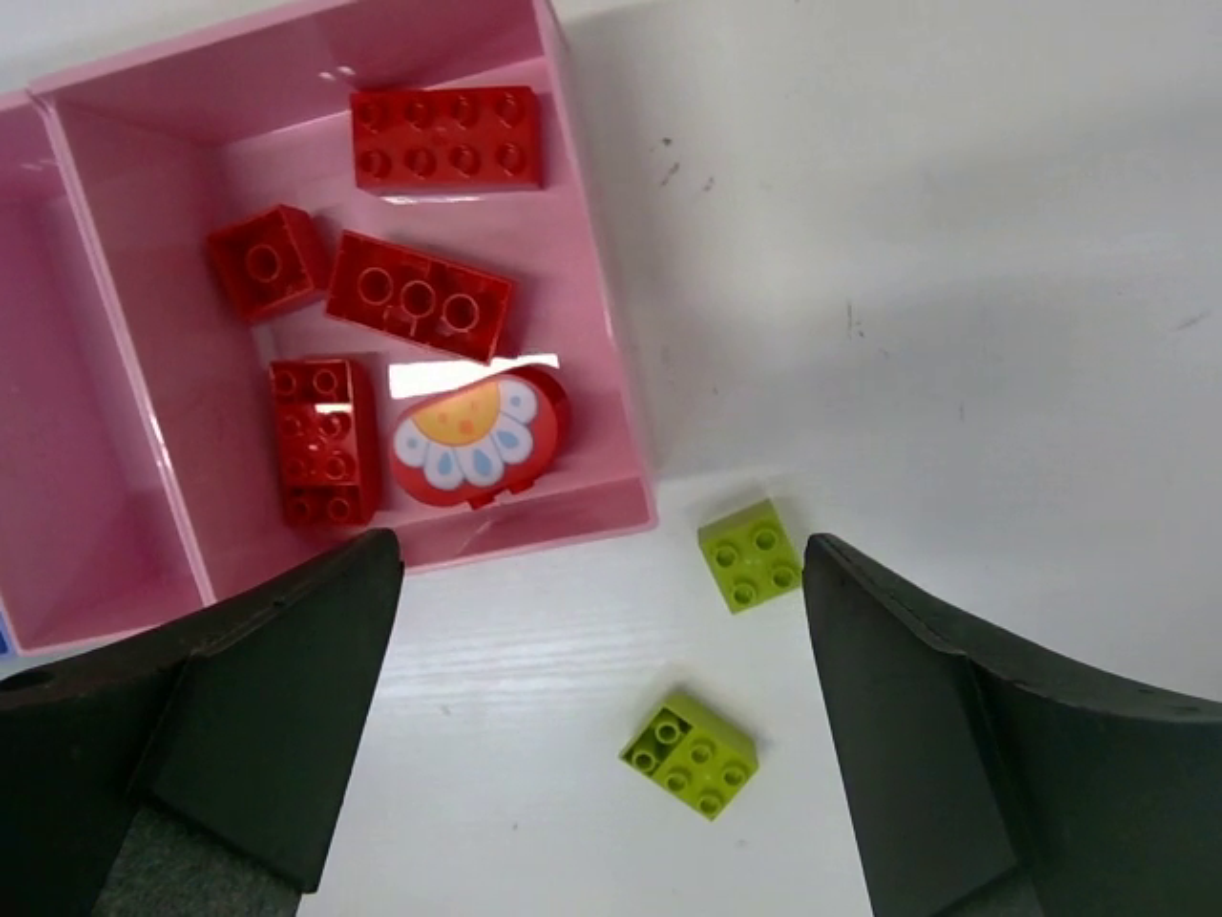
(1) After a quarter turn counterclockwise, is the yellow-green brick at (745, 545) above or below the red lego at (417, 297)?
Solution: Above
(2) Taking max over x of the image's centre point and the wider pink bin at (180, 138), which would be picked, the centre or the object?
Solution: The centre
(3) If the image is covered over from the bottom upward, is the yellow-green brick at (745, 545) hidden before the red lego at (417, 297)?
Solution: Yes
